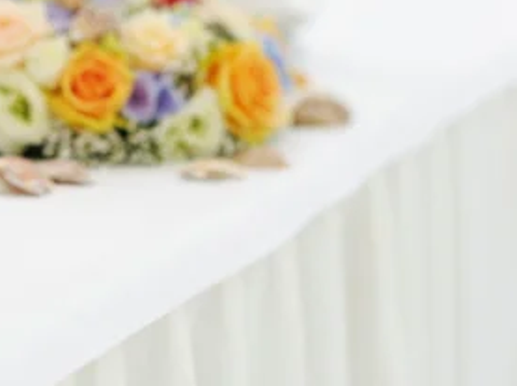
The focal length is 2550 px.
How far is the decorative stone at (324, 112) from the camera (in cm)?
155.8
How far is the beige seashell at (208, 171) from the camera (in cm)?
140.9
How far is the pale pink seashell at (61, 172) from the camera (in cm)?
139.5
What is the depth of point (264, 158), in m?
1.438
